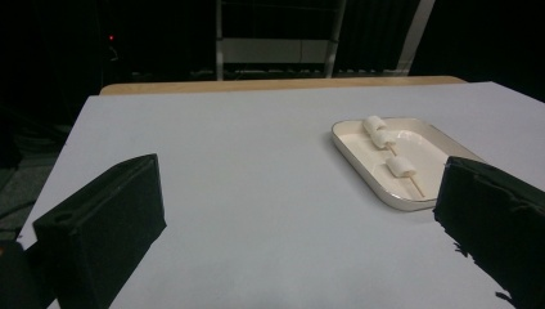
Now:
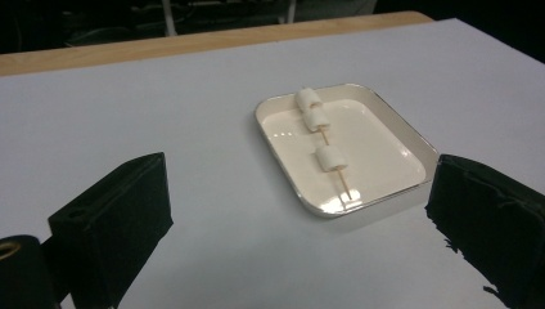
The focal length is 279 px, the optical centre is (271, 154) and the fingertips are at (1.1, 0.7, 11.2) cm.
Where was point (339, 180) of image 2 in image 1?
[411, 184]
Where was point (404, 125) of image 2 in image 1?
[462, 149]
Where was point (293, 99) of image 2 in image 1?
[361, 125]
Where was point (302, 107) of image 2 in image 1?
[370, 130]
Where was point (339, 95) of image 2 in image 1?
[399, 126]
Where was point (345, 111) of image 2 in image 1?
[405, 139]
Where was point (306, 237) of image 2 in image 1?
[387, 223]
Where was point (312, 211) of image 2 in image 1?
[391, 204]
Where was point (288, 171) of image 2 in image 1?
[368, 171]
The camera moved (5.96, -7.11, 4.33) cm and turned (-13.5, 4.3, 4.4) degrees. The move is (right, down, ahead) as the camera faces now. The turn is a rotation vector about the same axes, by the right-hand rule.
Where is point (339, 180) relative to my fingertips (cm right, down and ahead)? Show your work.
Same point in image 1: (411, 184)
Lens distortion: small
Without the rotation = (411, 184) rotated by (13.5, -4.3, -4.4) degrees = (386, 108)
Disparity in y = 108 - 180 = -72 px
Pixels from centre = 108 - 154 = -46 px
Depth = (focal length × move down - pixels from centre × move ahead) / disparity = (279 × (-7.11) - (-46) × 4.33) / (-72) = (-1983.69 - (-199.18)) / (-72) = -1784.51 / (-72) = 24.8 cm
Right of the camera = (x - centre x) × depth / focal length = (339 - 271) × 24.8 / 279 = 6.0 cm
Down from the camera = (y - centre y) × depth / focal length = (180 - 154) × 24.8 / 279 = 2.3 cm
Offset = (right, down, depth) - fingertips = (6.0, 2.3, 24.8) - (1.1, 0.7, 11.2) = (4.9, 1.6, 13.6) cm
If I closed now, would that point be between the fingertips? no
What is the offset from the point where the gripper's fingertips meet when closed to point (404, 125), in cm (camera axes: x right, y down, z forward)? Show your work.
Same point in image 1: (462, 149)
Lens distortion: small
Without the rotation = (462, 149) rotated by (13.5, -4.3, -4.4) degrees = (436, 70)
Disparity in y = 70 - 125 = -55 px
Pixels from centre = 70 - 154 = -84 px
Depth = (focal length × move down - pixels from centre × move ahead) / disparity = (279 × (-7.11) - (-84) × 4.33) / (-55) = (-1983.69 - (-363.72)) / (-55) = -1619.97 / (-55) = 29.5 cm
Right of the camera ≈ 14.2 cm
Down from the camera ≈ -3.0 cm
Offset = (right, down, depth) - fingertips = (14.2, -3.0, 29.5) - (1.1, 0.7, 11.2) = (13.1, -3.7, 18.3) cm
If I closed now, would that point be between the fingertips? no
